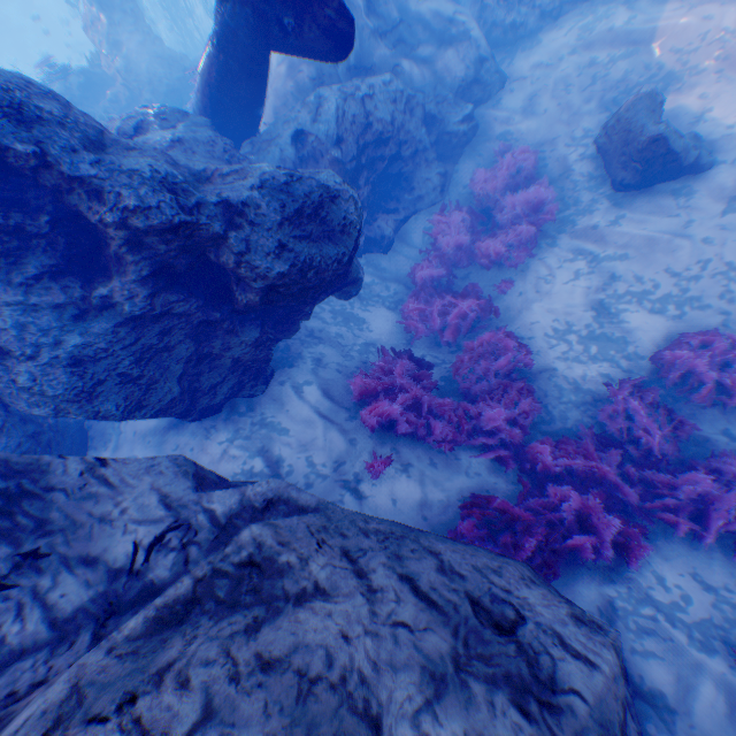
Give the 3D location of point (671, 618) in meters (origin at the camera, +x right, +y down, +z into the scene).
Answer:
(3.58, 2.95, 4.34)

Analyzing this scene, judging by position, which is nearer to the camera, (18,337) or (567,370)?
(18,337)

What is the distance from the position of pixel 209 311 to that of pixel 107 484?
2.87 meters

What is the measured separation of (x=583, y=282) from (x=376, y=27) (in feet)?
27.8

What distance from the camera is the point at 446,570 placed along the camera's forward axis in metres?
2.99

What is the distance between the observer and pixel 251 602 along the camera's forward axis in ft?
7.63

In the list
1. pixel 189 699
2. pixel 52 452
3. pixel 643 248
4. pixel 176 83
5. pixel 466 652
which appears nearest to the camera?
pixel 189 699

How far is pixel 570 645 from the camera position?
2.49 meters

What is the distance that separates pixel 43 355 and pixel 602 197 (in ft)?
35.4

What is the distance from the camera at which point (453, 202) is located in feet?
33.0

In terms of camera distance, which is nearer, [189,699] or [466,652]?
[189,699]

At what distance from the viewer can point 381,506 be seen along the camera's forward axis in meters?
5.11

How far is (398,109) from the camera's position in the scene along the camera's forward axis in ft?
28.9

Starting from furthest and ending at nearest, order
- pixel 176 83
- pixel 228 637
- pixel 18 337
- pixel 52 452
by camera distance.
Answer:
pixel 176 83 → pixel 52 452 → pixel 18 337 → pixel 228 637

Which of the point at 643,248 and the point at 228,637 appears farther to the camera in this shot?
the point at 643,248

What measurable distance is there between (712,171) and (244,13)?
8989 mm

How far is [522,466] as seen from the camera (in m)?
5.76

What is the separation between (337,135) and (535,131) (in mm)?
5467

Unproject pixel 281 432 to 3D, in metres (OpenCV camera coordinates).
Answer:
(-1.49, 1.12, 6.34)

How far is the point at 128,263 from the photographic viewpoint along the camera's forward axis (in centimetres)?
477

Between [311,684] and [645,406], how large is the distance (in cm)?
665

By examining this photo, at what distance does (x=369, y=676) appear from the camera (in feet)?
6.67

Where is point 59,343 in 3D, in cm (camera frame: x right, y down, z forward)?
(-398, -32, 475)
